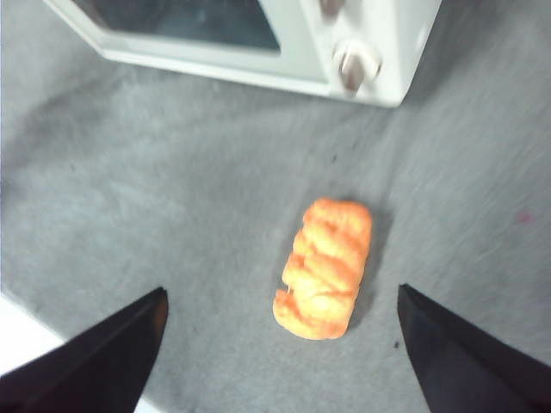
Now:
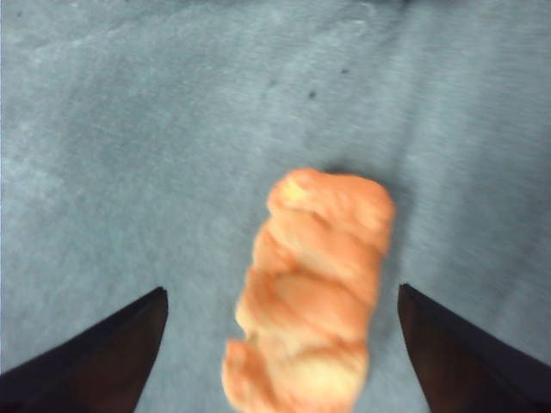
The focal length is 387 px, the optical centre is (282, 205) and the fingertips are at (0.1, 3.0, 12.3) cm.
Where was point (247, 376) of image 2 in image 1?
[286, 305]
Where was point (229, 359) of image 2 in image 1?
[277, 298]
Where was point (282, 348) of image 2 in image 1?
[306, 292]
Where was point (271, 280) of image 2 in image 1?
[302, 259]
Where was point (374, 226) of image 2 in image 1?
[359, 230]
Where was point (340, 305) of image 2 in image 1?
[337, 270]
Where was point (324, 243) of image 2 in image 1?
[331, 239]
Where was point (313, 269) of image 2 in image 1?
[324, 252]
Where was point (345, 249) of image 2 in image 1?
[342, 242]
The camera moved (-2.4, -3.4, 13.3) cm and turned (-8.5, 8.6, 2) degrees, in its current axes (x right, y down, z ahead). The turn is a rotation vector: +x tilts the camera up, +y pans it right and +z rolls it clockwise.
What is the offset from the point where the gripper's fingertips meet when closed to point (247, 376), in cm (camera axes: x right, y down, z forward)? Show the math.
Same point in image 1: (286, 305)
Lens distortion: small
With the camera's turn undone = (286, 305) rotated by (8.5, -8.6, -2) degrees = (231, 247)
Disparity in y = 247 - 376 = -129 px
Pixels from centre = 247 - 205 = 42 px
Depth = (focal length × move down - pixels from centre × move ahead) / disparity = (387 × (-3.4) - 42 × 13.3) / (-129) = (-1315.8 - 558.6) / (-129) = -1874.4 / (-129) = 14.5 cm
Right of the camera = (x - centre x) × depth / focal length = (247 - 282) × 14.5 / 387 = -1.3 cm
Down from the camera = (y - centre y) × depth / focal length = (376 - 205) × 14.5 / 387 = 6.4 cm
Offset = (right, down, depth) - fingertips = (-1.3, 6.4, 14.5) - (0.1, 3.0, 12.3) = (-1.4, 3.4, 2.2) cm
Between the fingers? no
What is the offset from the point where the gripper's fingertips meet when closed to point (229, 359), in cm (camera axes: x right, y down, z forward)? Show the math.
Same point in image 1: (277, 298)
Lens distortion: small
With the camera's turn undone = (277, 298) rotated by (8.5, -8.6, -2) degrees = (221, 241)
Disparity in y = 241 - 359 = -118 px
Pixels from centre = 241 - 205 = 36 px
Depth = (focal length × move down - pixels from centre × move ahead) / disparity = (387 × (-3.4) - 36 × 13.3) / (-118) = (-1315.8 - 478.8) / (-118) = -1794.6 / (-118) = 15.2 cm
Right of the camera = (x - centre x) × depth / focal length = (229 - 282) × 15.2 / 387 = -2.1 cm
Down from the camera = (y - centre y) × depth / focal length = (359 - 205) × 15.2 / 387 = 6.0 cm
Offset = (right, down, depth) - fingertips = (-2.1, 6.0, 15.2) - (0.1, 3.0, 12.3) = (-2.2, 3.0, 2.9) cm
Between the fingers? no
